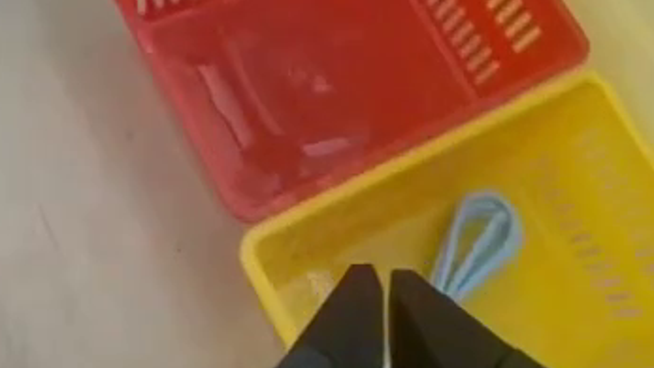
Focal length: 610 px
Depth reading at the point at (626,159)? The camera is 23.4 cm from the point at (626,159).
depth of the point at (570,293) 26.4 cm, roughly.
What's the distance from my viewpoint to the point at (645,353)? 23.7 cm, roughly.
